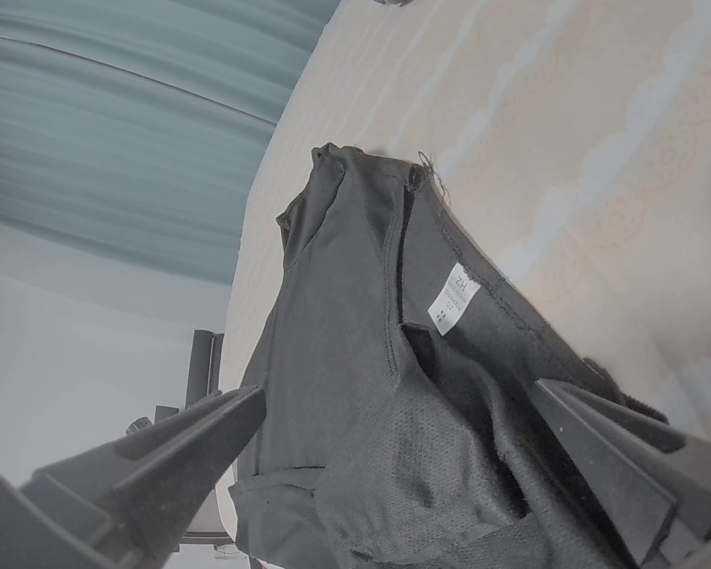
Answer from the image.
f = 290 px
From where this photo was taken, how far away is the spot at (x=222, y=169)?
Maybe 1693 millimeters.

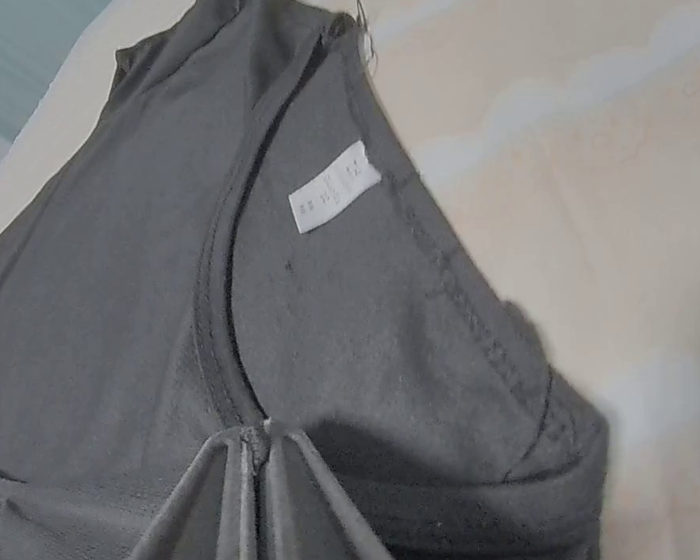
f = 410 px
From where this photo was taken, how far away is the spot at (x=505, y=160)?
Maybe 109 millimeters.

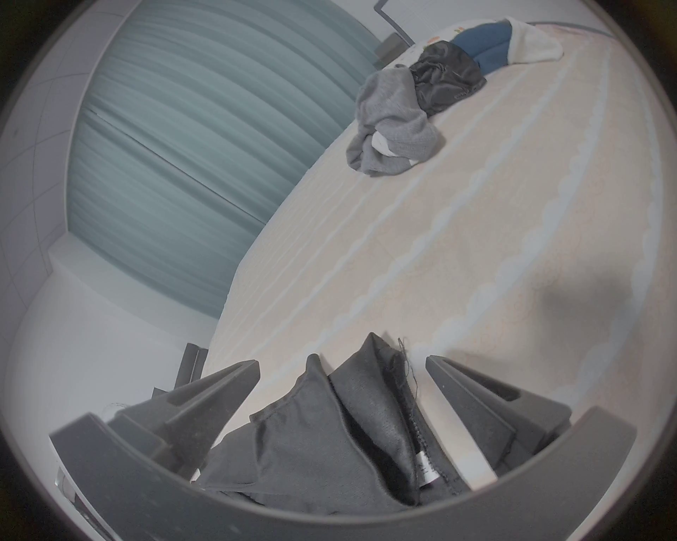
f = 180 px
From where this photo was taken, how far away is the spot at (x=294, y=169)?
Maybe 1260 millimeters.

